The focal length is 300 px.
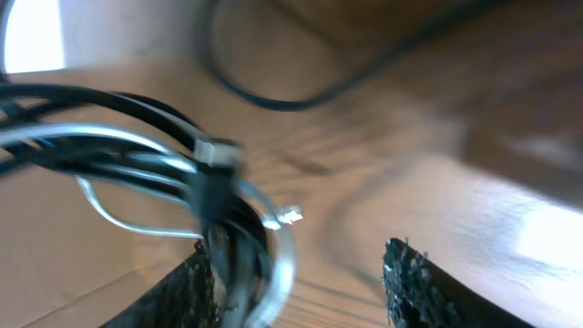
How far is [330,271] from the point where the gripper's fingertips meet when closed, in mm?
110

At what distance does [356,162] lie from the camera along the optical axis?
0.151 meters

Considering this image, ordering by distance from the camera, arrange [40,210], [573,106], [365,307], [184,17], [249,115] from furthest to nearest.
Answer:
[40,210] > [184,17] > [249,115] > [365,307] > [573,106]

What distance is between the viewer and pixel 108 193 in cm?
80.1

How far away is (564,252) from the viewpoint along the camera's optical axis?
0.099 m

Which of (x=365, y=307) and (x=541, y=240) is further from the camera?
(x=365, y=307)

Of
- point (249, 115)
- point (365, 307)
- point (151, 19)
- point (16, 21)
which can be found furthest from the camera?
point (16, 21)

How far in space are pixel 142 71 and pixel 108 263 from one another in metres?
0.673

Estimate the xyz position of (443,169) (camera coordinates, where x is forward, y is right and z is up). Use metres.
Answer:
(0.120, 0.063, -0.003)

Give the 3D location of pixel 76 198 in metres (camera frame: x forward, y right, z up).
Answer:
(0.788, -0.572, -0.095)

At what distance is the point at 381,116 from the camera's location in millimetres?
133

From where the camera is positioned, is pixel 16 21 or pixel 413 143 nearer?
pixel 413 143

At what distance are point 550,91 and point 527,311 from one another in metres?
0.083

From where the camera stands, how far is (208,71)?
0.756 ft

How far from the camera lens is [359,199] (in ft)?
0.516

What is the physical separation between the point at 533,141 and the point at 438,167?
0.032 m

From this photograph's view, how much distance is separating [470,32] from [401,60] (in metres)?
0.026

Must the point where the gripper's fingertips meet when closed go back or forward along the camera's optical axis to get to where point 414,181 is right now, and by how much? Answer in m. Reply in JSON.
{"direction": "forward", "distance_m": 0.036}

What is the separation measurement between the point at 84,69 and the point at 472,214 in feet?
2.230

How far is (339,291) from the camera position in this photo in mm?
194

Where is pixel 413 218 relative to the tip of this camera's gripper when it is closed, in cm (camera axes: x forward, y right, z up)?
(4.2, 5.8, 0.9)

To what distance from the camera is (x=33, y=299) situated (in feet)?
2.279

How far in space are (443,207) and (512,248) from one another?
0.089 ft

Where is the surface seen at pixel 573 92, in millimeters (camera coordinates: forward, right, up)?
(85, 83, 20)

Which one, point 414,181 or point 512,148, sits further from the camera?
point 414,181

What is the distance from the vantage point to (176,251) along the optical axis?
465 mm

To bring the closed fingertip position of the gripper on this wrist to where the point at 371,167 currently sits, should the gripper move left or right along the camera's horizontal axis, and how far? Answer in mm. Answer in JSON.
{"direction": "right", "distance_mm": 41}
